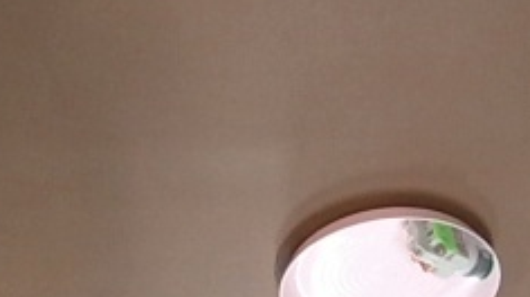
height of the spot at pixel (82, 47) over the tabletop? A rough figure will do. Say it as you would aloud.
Zero centimetres.

